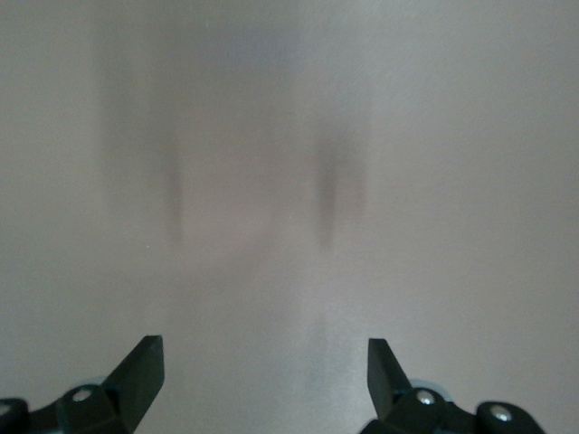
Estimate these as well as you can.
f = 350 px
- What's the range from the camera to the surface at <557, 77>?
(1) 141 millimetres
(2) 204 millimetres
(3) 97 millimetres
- (2)
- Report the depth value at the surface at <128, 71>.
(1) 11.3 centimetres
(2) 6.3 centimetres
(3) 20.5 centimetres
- (3)
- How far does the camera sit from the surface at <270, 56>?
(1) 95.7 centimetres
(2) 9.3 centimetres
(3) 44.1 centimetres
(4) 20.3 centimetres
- (4)
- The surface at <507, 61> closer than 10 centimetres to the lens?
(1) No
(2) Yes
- (1)
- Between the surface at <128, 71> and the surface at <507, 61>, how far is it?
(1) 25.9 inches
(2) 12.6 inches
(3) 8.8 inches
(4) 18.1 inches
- (3)
